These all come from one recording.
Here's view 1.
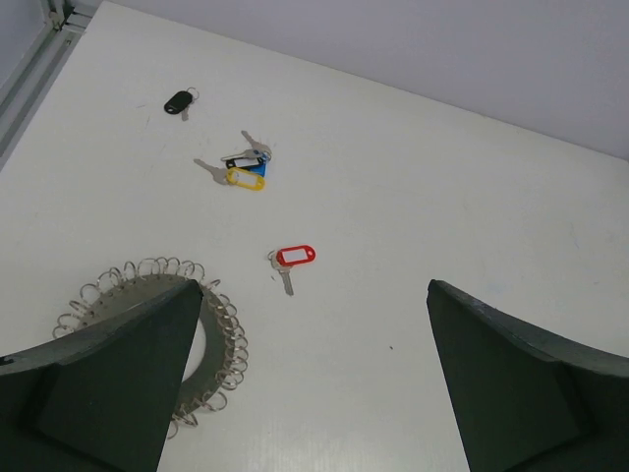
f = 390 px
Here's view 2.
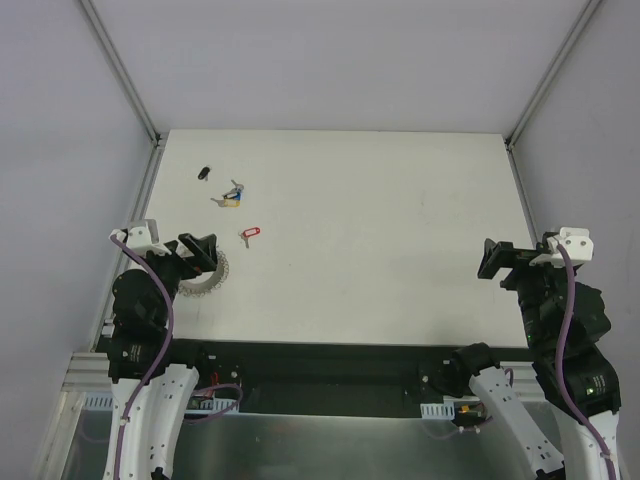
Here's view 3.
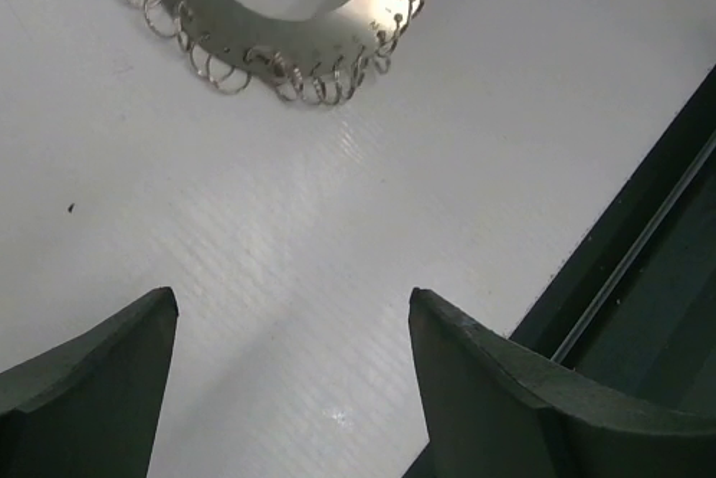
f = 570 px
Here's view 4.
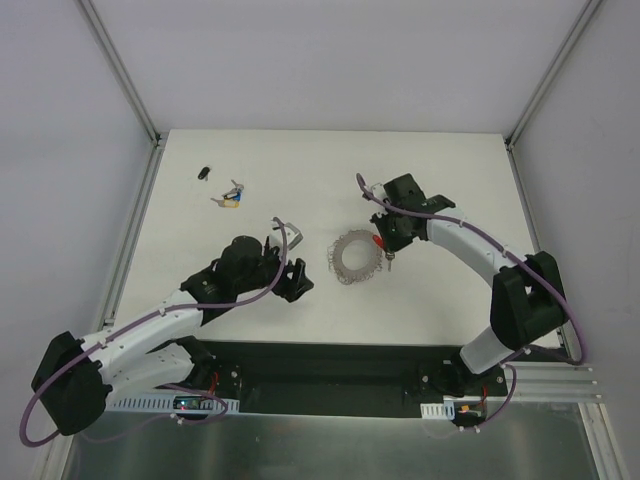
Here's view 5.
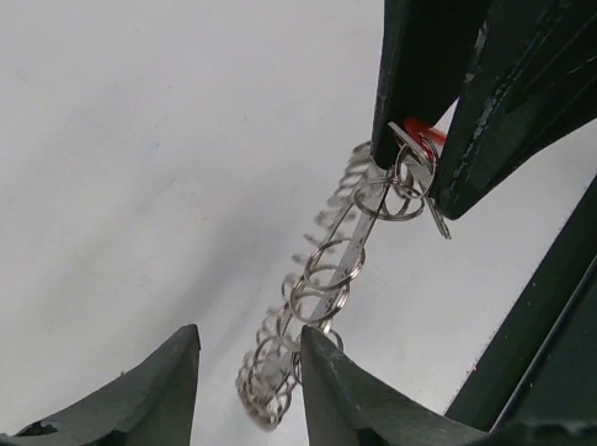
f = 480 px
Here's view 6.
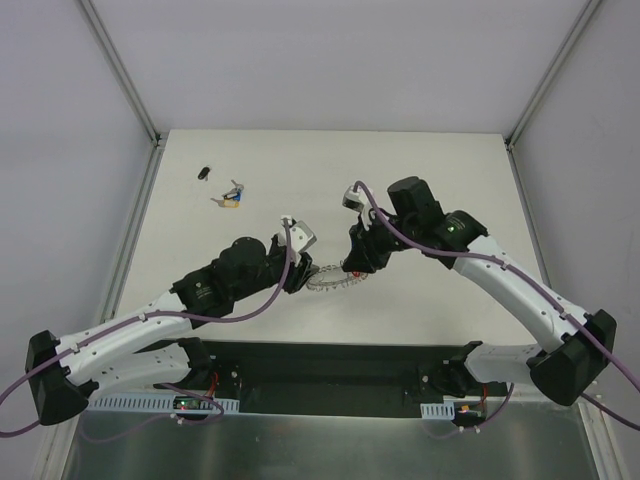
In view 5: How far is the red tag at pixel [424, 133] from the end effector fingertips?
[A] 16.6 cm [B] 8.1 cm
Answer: [B] 8.1 cm
